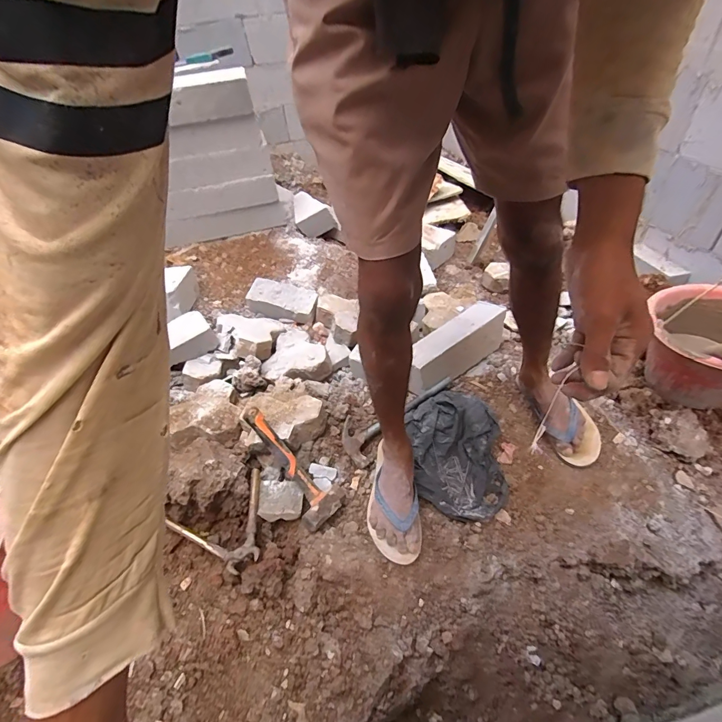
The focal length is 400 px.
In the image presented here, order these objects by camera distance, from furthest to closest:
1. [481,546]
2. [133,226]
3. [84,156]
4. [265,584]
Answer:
1. [481,546]
2. [265,584]
3. [133,226]
4. [84,156]

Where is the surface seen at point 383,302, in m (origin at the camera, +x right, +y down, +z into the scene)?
(0.031, -0.080, 0.552)

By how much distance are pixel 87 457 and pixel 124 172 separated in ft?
0.471

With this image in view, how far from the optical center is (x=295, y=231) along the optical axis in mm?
1605

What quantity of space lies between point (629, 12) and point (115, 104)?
0.383 meters

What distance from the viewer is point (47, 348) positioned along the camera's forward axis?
18.9cm

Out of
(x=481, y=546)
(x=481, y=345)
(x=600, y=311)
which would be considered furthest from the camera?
(x=481, y=345)

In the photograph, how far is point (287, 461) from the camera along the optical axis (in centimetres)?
82.9

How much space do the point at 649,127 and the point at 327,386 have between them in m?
0.836

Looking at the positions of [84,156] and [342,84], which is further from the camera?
[342,84]

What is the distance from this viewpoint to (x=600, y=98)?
32.9 cm

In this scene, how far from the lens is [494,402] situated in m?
1.009

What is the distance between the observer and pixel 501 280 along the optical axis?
1322 mm

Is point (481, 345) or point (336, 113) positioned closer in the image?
point (336, 113)

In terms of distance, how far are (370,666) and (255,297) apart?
0.969 meters

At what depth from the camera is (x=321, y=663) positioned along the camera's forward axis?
69.5 cm

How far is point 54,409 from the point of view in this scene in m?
0.199

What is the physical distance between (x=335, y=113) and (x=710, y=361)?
88.6cm

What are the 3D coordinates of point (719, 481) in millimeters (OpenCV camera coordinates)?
(785, 263, 879)

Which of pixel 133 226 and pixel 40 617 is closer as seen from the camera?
pixel 133 226

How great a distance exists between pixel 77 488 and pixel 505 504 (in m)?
0.842

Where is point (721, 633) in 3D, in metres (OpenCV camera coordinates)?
(0.752, 0.568, 0.837)

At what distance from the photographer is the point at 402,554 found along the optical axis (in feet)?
2.580
